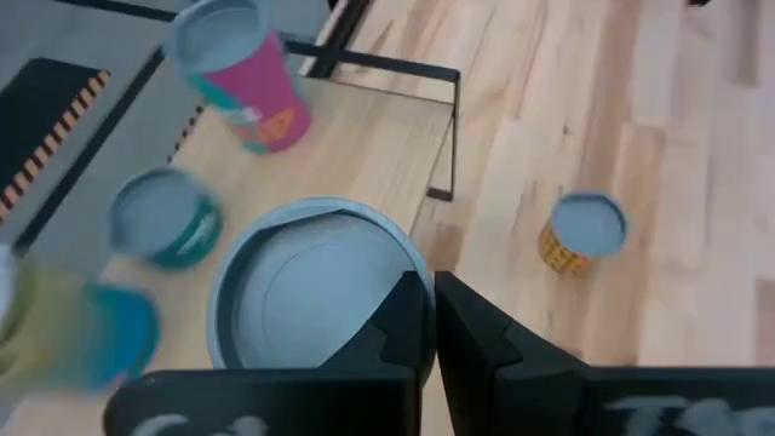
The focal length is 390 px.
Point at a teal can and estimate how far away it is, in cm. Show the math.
Position in the image: (165, 211)
Opposite edges: (115, 199), (219, 236)
Apparent size = sqrt((219 - 115)**2 + (236 - 199)**2) = 110 px
Real size ~ 7.0 cm
Depth = focal length * real size / apparent size = 390 * 7.0 / 110 = 24.8 cm
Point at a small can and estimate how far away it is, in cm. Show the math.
Position in the image: (224, 46)
Opposite edges: (208, 101), (281, 42)
Apparent size = sqrt((281 - 208)**2 + (101 - 42)**2) = 94 px
Real size ~ 5.9 cm
Depth = focal length * real size / apparent size = 390 * 5.9 / 94 = 24.5 cm
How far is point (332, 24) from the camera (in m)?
0.54
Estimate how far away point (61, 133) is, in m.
1.59
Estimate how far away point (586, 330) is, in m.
0.35
